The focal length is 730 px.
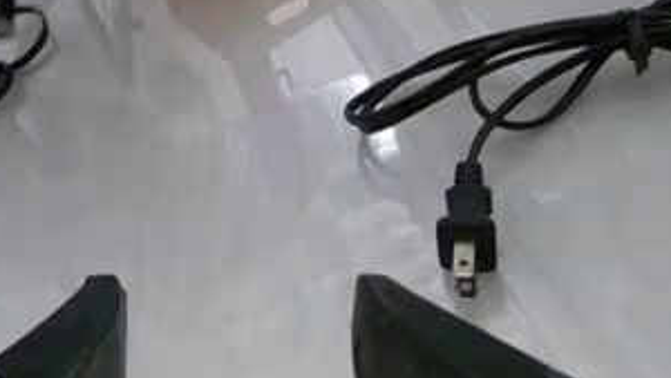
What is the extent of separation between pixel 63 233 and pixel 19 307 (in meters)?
0.045

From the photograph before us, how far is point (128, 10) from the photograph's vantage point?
0.498 meters

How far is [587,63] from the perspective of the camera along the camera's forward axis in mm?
325

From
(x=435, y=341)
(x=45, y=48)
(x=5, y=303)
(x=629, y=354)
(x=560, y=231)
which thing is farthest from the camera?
(x=45, y=48)

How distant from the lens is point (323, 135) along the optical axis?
13.68 inches

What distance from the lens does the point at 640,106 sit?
1.026 feet

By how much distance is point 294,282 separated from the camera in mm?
288

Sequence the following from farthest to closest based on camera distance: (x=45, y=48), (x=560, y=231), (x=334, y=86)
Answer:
(x=45, y=48) > (x=334, y=86) > (x=560, y=231)

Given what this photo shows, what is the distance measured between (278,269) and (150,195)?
8.9 cm

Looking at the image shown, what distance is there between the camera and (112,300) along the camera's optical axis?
3.58 inches

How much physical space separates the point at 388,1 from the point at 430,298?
203 mm

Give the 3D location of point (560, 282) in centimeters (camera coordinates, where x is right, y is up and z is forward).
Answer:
(7.2, -3.1, 26.3)

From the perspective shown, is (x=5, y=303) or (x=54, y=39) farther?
(x=54, y=39)

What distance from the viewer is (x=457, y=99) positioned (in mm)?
341

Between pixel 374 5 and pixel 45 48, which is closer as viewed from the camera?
pixel 374 5

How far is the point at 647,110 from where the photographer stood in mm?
311

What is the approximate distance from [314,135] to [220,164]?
0.047 metres

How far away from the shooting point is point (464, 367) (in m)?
0.082

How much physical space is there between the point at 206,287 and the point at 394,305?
208 mm

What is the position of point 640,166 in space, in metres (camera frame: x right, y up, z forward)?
(0.107, 0.008, 0.291)

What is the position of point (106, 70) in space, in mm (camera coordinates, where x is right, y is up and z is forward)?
(-144, 75, 447)

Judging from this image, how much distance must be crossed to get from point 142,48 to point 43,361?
407 millimetres

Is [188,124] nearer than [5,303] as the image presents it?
No
